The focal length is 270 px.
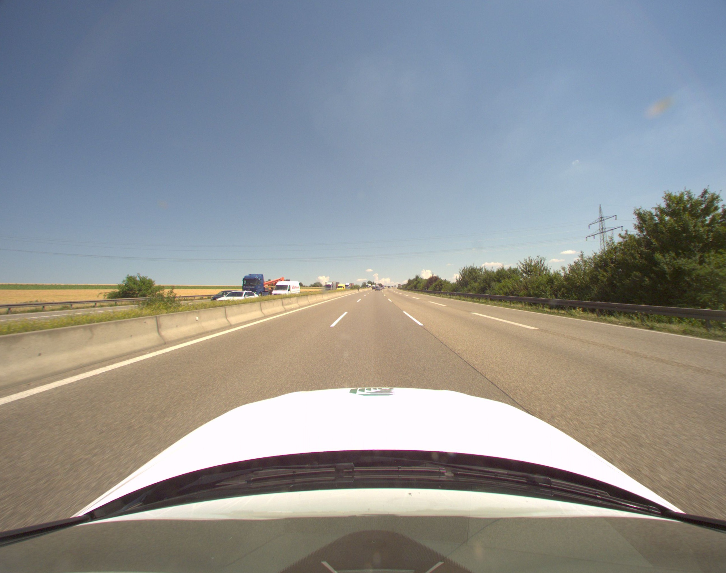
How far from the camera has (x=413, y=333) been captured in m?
8.84

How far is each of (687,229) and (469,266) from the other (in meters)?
31.1

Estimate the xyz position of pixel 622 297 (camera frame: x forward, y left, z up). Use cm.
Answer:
(1423, -1334, -66)

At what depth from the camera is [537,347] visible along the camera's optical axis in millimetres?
6737

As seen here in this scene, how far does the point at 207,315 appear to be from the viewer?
9.85 metres

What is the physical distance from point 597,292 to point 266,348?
60.0ft

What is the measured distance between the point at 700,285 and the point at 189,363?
19.3m

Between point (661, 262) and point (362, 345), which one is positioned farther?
point (661, 262)

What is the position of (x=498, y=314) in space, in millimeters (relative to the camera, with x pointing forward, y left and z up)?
(14971, -7183, -1580)

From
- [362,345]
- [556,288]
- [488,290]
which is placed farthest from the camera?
[488,290]

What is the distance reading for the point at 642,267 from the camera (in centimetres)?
1362

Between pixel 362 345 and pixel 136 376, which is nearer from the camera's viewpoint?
pixel 136 376

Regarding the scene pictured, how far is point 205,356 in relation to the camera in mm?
6227

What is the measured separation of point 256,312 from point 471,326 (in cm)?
1027

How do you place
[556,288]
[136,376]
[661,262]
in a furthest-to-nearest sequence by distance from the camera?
[556,288]
[661,262]
[136,376]

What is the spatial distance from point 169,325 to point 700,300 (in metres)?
19.7

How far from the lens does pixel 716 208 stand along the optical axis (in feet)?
42.8

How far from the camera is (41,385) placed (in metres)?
4.41

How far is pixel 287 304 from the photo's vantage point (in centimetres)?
1897

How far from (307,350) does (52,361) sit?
4.58 m

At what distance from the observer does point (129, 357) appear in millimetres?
6200

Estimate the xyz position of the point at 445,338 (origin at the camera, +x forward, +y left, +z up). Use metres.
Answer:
(7.99, -2.26, -1.56)

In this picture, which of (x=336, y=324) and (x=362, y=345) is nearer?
(x=362, y=345)
